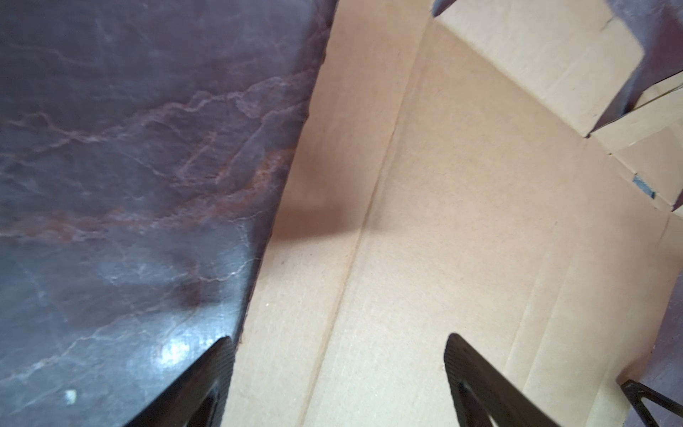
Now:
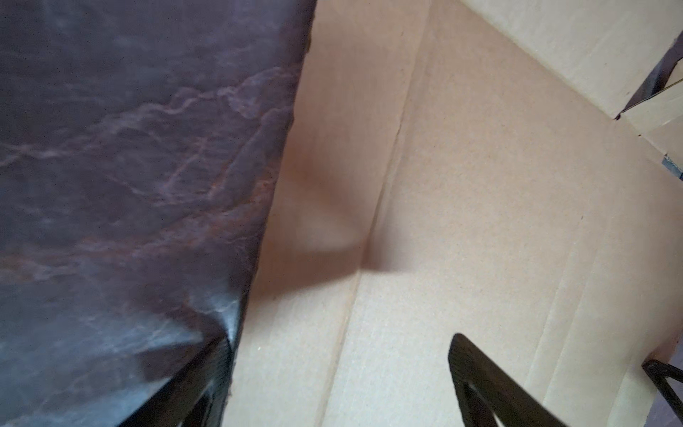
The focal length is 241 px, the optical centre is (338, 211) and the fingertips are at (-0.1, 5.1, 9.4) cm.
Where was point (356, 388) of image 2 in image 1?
[347, 355]
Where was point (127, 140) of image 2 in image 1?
[153, 131]
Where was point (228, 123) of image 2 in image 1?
[234, 121]
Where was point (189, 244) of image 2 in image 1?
[197, 220]
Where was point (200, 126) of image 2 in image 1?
[212, 123]
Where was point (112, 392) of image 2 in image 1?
[127, 343]
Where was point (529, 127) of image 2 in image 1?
[507, 138]
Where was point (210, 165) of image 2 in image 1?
[218, 155]
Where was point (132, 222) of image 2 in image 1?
[153, 198]
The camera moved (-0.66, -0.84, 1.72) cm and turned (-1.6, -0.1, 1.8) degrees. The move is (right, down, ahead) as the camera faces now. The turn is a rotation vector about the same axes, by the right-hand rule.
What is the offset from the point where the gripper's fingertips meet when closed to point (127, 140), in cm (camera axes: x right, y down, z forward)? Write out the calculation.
Same point in image 1: (153, 131)
Lens distortion: small
Without the rotation = (153, 131) rotated by (1.6, 0.1, -1.8) degrees = (149, 129)
Parallax in x = 149 - 127 = 22 px
Pixels from centre = 149 - 338 = -189 px
Depth = (focal length * move right - pixels from centre * move ahead) / parallax = (241 * (-0.66) - (-189) * 1.72) / 22 = (-159.06 - (-325.08)) / 22 = 166.02 / 22 = 7.5 cm
Right of the camera: about -6.7 cm
Down from the camera: about -2.1 cm
From the fingertips = (right, down, depth) - fingertips = (-6.7, -2.1, 7.5) - (-0.1, 5.1, 9.4) = (-6.6, -7.2, -1.9) cm
Between the fingers? no
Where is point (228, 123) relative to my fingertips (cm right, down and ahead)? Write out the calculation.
Same point in image 1: (234, 121)
Lens distortion: small
Without the rotation = (234, 121) rotated by (1.6, 0.1, -1.8) degrees = (230, 117)
Parallax in y = 117 - 123 = -6 px, too small to triangulate
Depth: about 8.4 cm
Right of the camera: about -3.9 cm
Down from the camera: about -2.9 cm
From the fingertips = (right, down, depth) - fingertips = (-3.9, -2.9, 8.4) - (-0.1, 5.1, 9.4) = (-3.8, -8.0, -1.0) cm
Between the fingers? no
